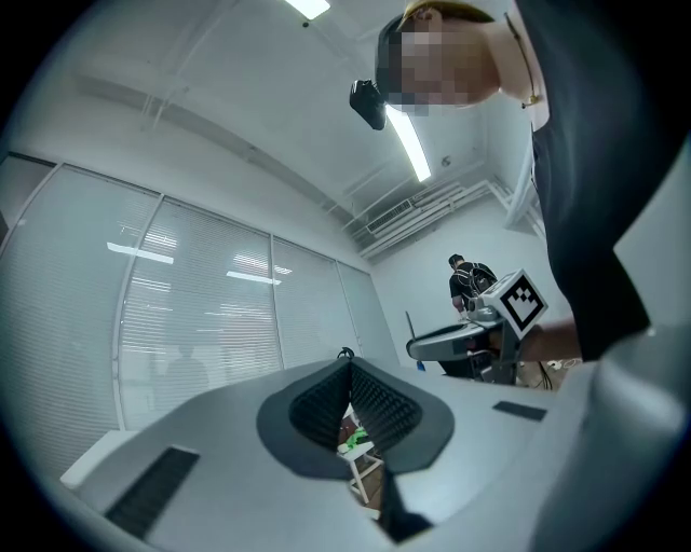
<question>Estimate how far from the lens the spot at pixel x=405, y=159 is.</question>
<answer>Close to 6.9 feet.</answer>
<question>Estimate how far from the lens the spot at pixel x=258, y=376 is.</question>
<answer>Close to 3.0 feet.</answer>
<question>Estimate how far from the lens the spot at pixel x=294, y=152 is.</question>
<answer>Close to 5.7 feet.</answer>
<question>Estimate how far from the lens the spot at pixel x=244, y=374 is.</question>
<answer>Close to 2.8 feet.</answer>
